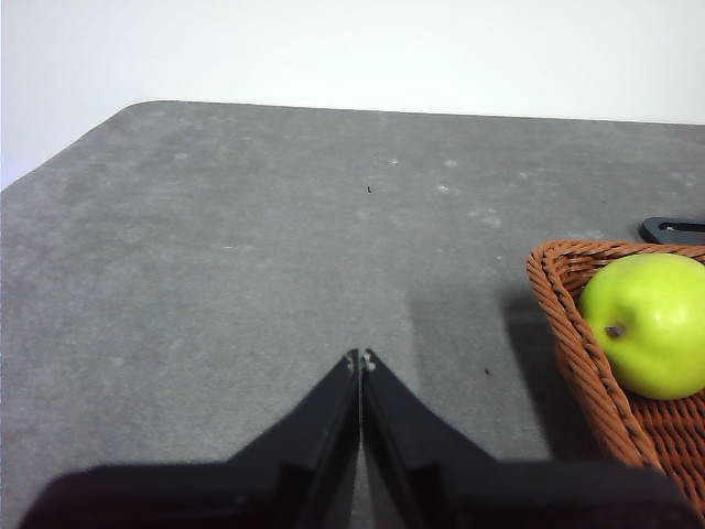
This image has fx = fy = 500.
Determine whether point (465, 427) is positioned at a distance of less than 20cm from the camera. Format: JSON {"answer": false}
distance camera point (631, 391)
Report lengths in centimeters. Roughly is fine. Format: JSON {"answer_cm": 26}
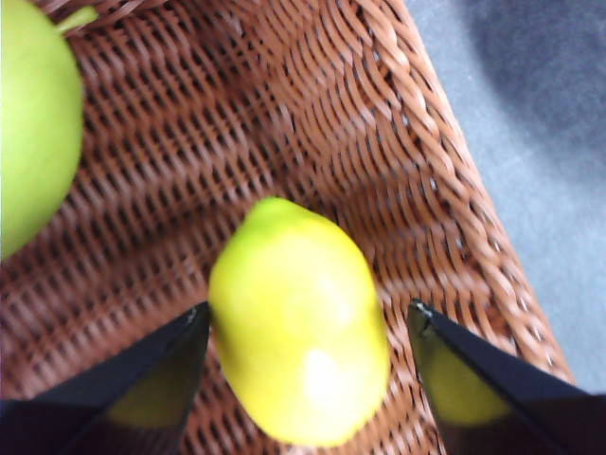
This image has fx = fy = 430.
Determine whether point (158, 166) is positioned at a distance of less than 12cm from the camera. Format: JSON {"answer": false}
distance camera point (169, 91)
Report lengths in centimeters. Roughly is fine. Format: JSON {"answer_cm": 17}
